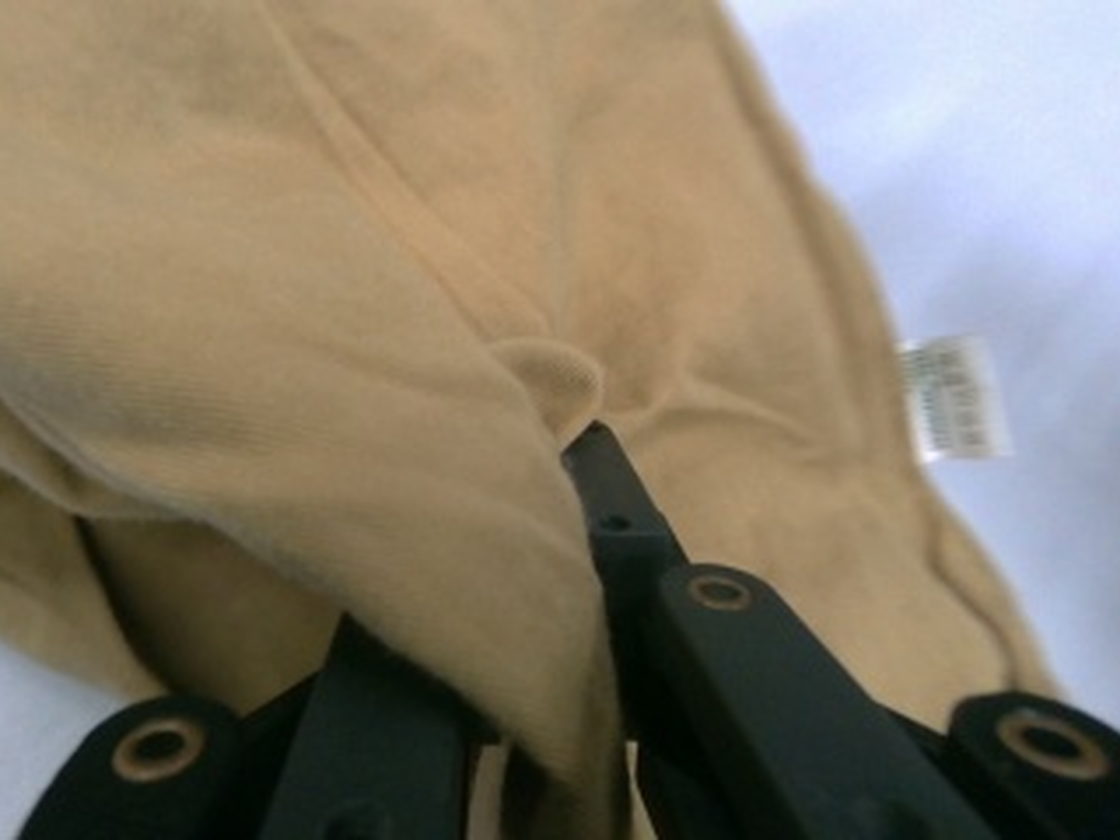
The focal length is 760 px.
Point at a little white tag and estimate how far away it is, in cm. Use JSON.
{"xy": [957, 400], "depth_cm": 14.5}
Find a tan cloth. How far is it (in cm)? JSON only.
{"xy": [239, 316], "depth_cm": 7.3}
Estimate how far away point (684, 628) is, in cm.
6.5
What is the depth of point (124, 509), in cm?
8.8
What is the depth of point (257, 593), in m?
0.096
